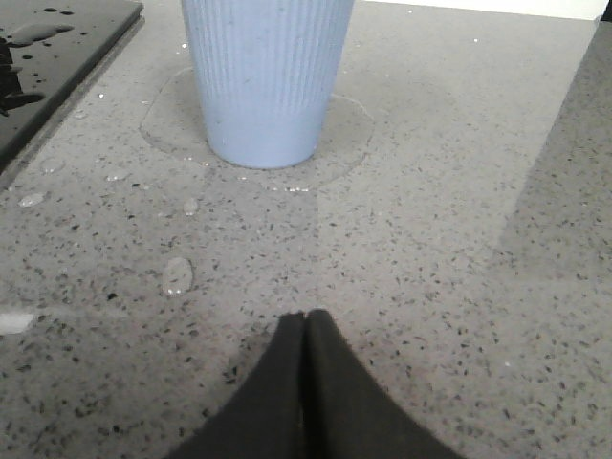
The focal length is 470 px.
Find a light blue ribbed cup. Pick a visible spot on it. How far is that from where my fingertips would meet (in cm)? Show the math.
Where the fingertips would meet: at (312, 346), depth: about 11.7 cm
Light blue ribbed cup: at (266, 54), depth: about 18.2 cm
Forward = object depth - fingertip depth = 18.2 - 11.7 = 6.5 cm
Right of the fingertips: about -1.7 cm
Down from the fingertips: about -9.5 cm
Distance = sqrt(forward^2 + right^2 + down^2) = sqrt(6.5^2 + (-1.7)^2 + (-9.5)^2) = 11.6 cm
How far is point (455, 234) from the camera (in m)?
0.20
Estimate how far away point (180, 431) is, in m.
0.12
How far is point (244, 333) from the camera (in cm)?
15.1
